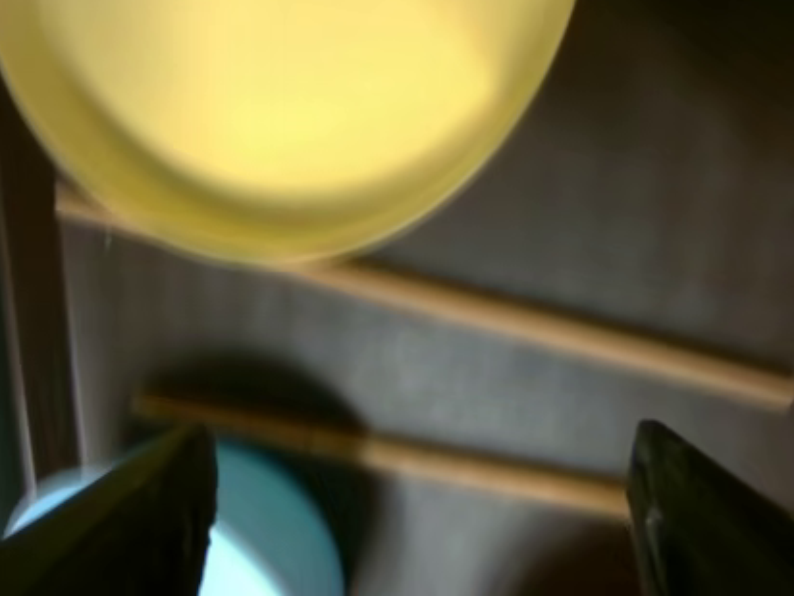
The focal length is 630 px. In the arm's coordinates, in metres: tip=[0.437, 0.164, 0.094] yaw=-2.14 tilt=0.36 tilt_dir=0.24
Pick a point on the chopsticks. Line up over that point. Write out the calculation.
Chopsticks: pixel (575, 336)
Spot straight below the gripper: (501, 305)
Error right in the image: about 0.021 m
Error up in the image: about -0.008 m
Image right, in the arm's axes = (cos(yaw), sin(yaw)) = (cos(-2.14), sin(-2.14)) = (-0.539, -0.842)
Image up, in the arm's axes = (-sin(yaw), cos(yaw)) = (0.842, -0.539)
Move = error right * image right + error up * image up = 0.021 * (-0.539, -0.842) + (-0.008) * (0.842, -0.539) = (-0.018, -0.013) m
Goal = tip + move = (0.437, 0.164) + (-0.018, -0.013) = (0.419, 0.151) m
Length of the move = sqrt((-0.018)^2 + (-0.013)^2) = 0.022 m
Lined up to begin with (within 0.02 m)? 0.022 >= 0.02, so no
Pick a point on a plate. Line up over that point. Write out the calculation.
Plate: pixel (278, 58)
Spot straight below the gripper: (501, 305)
Error right in the image: about -0.071 m
Error up in the image: about 0.073 m
Image right, in the arm's axes = (cos(yaw), sin(yaw)) = (cos(-2.14), sin(-2.14)) = (-0.539, -0.842)
Image up, in the arm's axes = (-sin(yaw), cos(yaw)) = (0.842, -0.539)
Move = error right * image right + error up * image up = -0.071 * (-0.539, -0.842) + 0.073 * (0.842, -0.539) = (0.100, 0.020) m
Goal = tip + move = (0.437, 0.164) + (0.100, 0.020) = (0.537, 0.184) m
Length of the move = sqrt(0.100^2 + 0.020^2) = 0.102 m
Lined up to begin with (within 0.02 m)? 0.102 >= 0.02, so no
